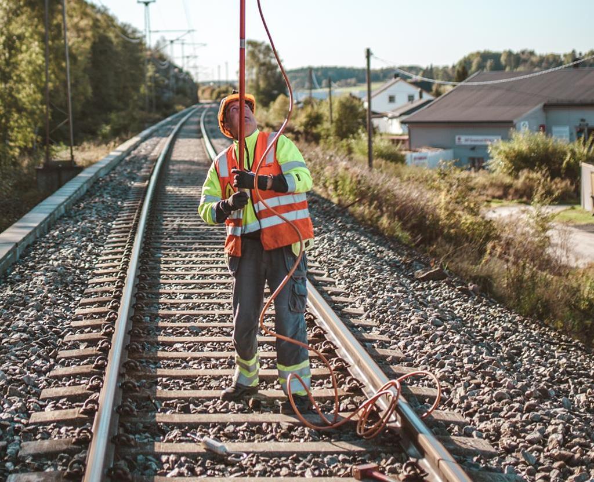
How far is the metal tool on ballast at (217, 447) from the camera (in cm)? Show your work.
Endpoints: (187, 433), (244, 460)
Physical size ≈ 34.9 cm
Apparent size = √((244 - 187)² + (460 - 433)²) = 63 px
Focal length ≈ 700 px
Depth = focal length · physical size / apparent size = 700 · 34.9 / 63 = 387.8 cm
